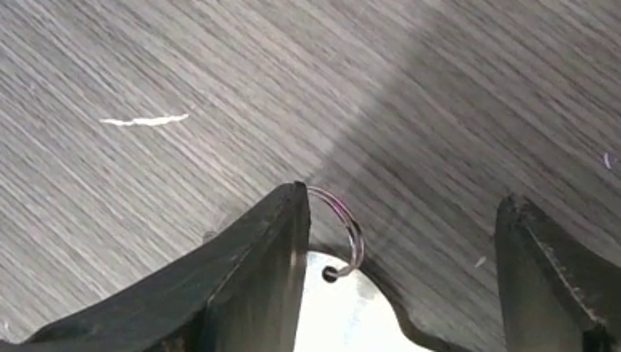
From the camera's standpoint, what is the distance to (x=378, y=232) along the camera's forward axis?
16.2 centimetres

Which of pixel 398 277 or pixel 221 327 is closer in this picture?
pixel 221 327

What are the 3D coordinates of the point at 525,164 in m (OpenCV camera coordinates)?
(0.046, -0.002, 0.144)

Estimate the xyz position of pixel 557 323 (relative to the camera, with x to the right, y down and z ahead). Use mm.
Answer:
(31, 18, 84)

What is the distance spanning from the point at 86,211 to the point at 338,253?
73 mm

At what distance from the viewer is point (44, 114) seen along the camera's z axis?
196mm

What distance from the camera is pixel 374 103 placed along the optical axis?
15.5cm

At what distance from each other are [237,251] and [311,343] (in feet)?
0.232

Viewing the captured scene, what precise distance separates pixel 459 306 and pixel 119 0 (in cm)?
11.1

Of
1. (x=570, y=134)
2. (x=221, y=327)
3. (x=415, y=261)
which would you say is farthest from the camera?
(x=415, y=261)

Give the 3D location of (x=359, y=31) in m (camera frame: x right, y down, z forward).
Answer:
(0.011, -0.032, 0.153)

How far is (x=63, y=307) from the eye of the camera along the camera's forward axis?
0.207m

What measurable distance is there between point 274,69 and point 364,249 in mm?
47

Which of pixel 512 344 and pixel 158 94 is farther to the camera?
pixel 158 94

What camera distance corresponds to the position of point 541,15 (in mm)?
136

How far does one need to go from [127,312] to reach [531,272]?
0.056 m

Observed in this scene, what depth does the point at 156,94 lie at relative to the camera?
17.9cm

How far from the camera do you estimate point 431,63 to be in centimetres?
14.8

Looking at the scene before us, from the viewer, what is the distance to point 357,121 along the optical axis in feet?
0.518

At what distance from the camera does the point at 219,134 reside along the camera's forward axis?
0.174 m

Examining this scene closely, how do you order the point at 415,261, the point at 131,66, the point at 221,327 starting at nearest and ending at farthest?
the point at 221,327, the point at 415,261, the point at 131,66

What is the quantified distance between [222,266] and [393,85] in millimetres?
66
